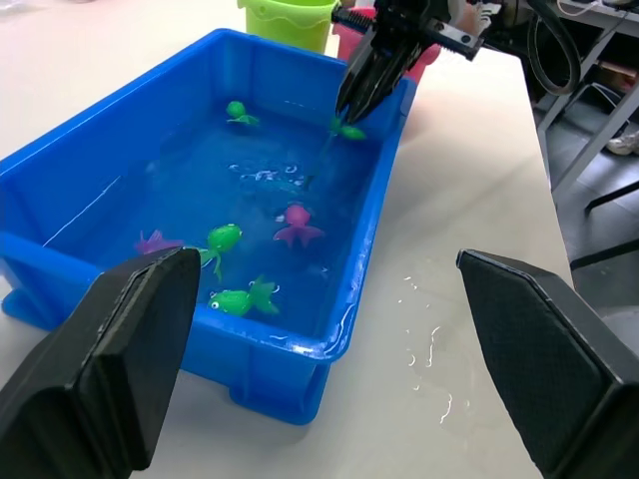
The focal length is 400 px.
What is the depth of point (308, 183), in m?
0.321
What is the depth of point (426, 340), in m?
0.244
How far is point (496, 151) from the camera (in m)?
0.455
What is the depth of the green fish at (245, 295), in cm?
23.0
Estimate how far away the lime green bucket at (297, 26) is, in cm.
44.0
